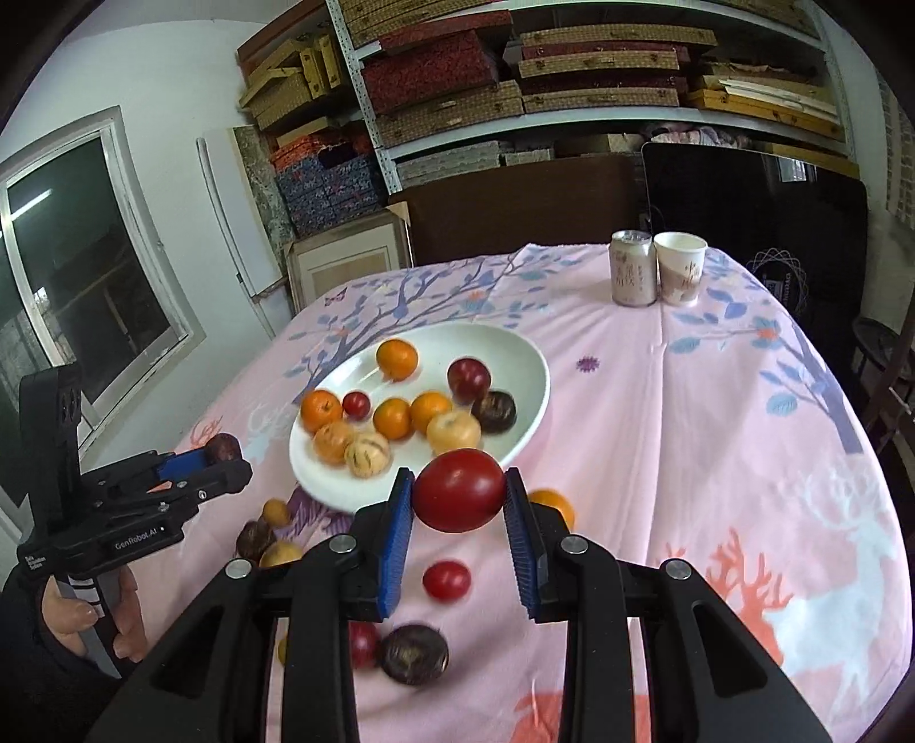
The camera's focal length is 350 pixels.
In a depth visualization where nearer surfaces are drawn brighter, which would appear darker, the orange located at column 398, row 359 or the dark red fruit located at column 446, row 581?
The orange.
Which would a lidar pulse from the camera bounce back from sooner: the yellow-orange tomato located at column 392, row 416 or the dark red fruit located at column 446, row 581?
The dark red fruit.
